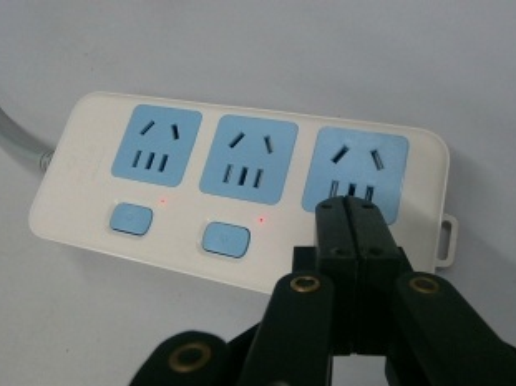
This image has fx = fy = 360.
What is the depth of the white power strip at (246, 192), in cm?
14.0
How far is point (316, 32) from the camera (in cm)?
18.4
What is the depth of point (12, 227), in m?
0.19
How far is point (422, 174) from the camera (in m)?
0.13
